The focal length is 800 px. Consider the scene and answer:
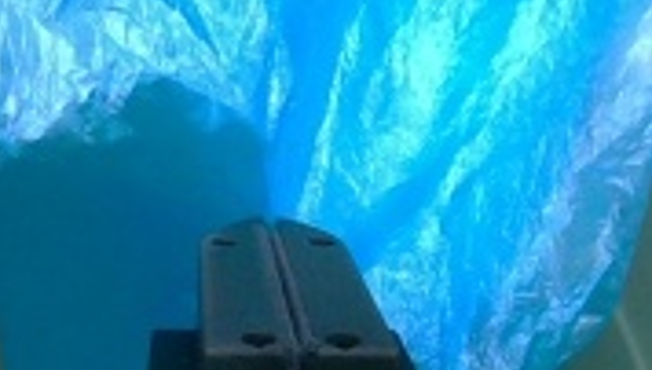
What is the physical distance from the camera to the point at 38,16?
109 mm

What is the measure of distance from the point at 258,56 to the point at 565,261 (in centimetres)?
6.2

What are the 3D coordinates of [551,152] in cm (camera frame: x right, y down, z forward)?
(3.5, -0.5, 13.7)

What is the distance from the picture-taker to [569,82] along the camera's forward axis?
0.137 m

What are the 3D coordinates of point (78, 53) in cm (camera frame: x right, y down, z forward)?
(-3.5, -1.9, 11.1)

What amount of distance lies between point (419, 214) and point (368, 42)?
0.092ft

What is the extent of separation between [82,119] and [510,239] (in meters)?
0.071

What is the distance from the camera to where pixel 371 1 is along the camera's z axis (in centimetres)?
12.8

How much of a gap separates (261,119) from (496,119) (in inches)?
1.52

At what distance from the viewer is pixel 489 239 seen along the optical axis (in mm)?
135

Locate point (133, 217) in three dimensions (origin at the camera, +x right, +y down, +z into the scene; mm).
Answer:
(-30, 5, 119)

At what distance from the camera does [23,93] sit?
110 mm

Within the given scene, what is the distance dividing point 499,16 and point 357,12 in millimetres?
23

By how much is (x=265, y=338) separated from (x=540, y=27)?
78mm

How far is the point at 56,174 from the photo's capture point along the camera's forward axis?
11.4cm

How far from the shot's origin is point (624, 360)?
16.4 centimetres

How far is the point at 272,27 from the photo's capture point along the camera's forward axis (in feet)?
0.388

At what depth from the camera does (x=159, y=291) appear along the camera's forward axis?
12.5cm
